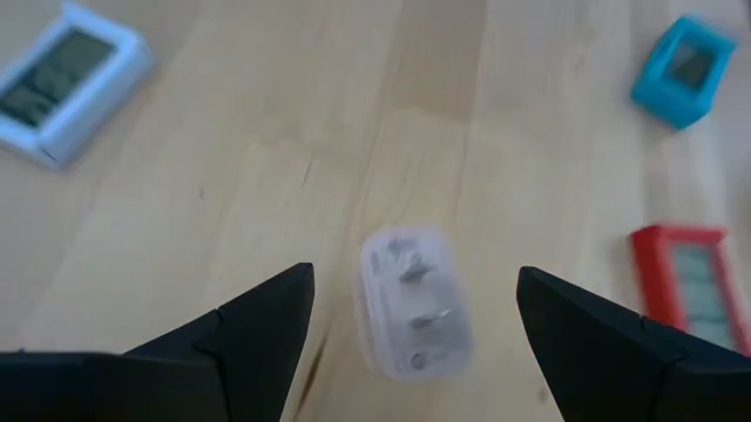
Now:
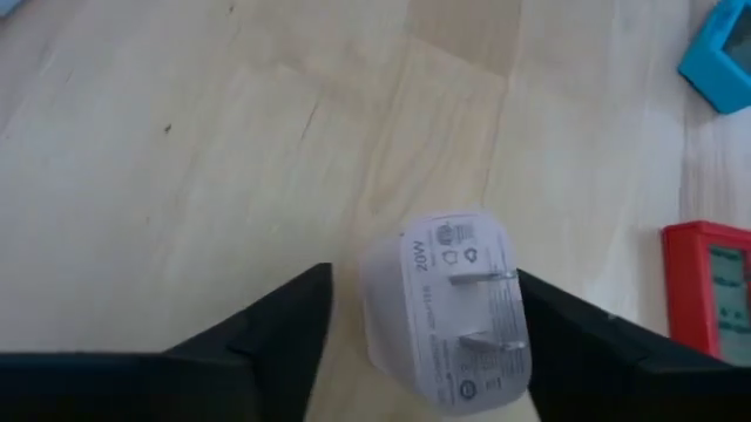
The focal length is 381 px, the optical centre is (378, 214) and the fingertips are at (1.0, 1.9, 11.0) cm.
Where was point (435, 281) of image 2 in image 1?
[388, 281]
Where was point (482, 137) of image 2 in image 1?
[451, 174]
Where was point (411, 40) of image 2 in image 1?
[383, 106]
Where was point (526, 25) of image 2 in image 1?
[482, 79]
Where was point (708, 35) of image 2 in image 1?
[651, 65]
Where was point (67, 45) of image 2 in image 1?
[130, 145]
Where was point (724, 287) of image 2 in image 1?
[693, 284]
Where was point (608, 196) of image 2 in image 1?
[571, 211]
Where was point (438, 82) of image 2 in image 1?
[409, 136]
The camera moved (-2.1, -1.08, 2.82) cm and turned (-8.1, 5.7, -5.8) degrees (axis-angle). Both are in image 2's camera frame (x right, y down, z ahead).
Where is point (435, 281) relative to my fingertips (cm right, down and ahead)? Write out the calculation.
Same point in image 1: (388, 281)
Lens distortion: small
Corrected for the turn = (388, 281) rotated by (8.1, -5.7, 5.8) degrees = (346, 225)
Shift in x = 346 − 435 = -89 px
Pixels from centre = 346 − 378 = -32 px
Depth = (focal length × move right − pixels from centre × move ahead) ÷ shift = (381 × (-2.1) − (-32) × 2.82) ÷ (-89) = (-800.1 − (-90.24)) ÷ (-89) = -709.86 ÷ (-89) = 8.0 cm
Right of the camera = (x − centre x) × depth ÷ focal length = (435 − 378) × 8.0 ÷ 381 = 1.2 cm
Down from the camera = (y − centre y) × depth ÷ focal length = (281 − 214) × 8.0 ÷ 381 = 1.4 cm
Offset = (right, down, depth) − fingertips = (1.2, 1.4, 8.0) − (1.0, 1.9, 11.0) = (0.2, -0.5, -3.0) cm
If I closed now, would that point be between the fingertips? maybe
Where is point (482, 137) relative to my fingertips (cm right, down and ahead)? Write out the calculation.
Same point in image 1: (451, 174)
Lens distortion: small
Corrected for the turn = (451, 174) rotated by (8.1, -5.7, 5.8) degrees = (420, 125)
Shift in x = 420 − 482 = -62 px
Pixels from centre = 420 − 378 = 42 px
Depth = (focal length × move right − pixels from centre × move ahead) ÷ shift = (381 × (-2.1) − 42 × 2.82) ÷ (-62) = (-800.1 − 118.44) ÷ (-62) = -918.54 ÷ (-62) = 14.8 cm
Right of the camera = (x − centre x) × depth ÷ focal length = (482 − 378) × 14.8 ÷ 381 = 4.0 cm
Down from the camera = (y − centre y) × depth ÷ focal length = (137 − 214) × 14.8 ÷ 381 = -3.0 cm
Offset = (right, down, depth) − fingertips = (4.0, -3.0, 14.8) − (1.0, 1.9, 11.0) = (3.0, -4.9, 3.8) cm
If I closed now, would that point be between the fingertips? no
